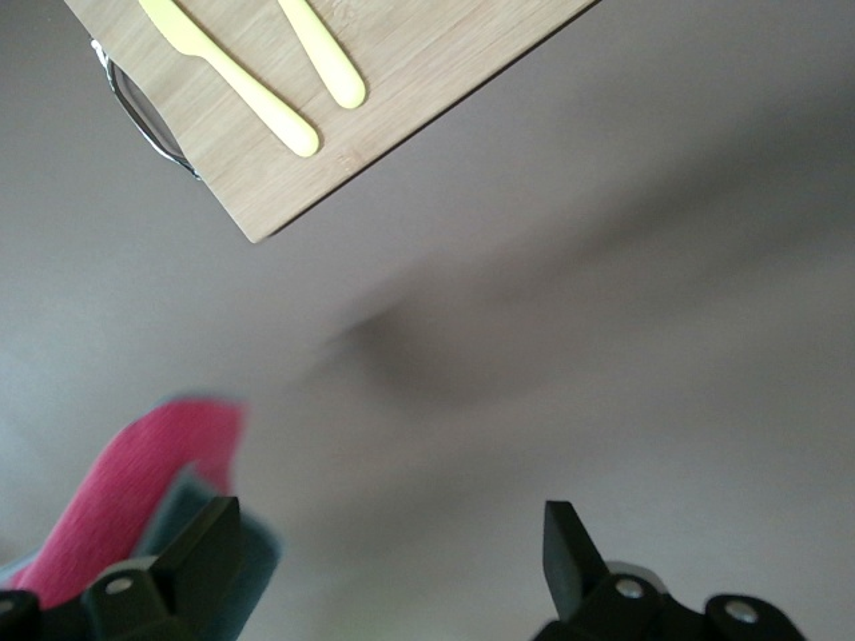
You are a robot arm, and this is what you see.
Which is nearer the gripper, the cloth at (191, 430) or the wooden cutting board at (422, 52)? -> Of the two candidates, the wooden cutting board at (422, 52) and the cloth at (191, 430), the one nearest the TCP is the cloth.
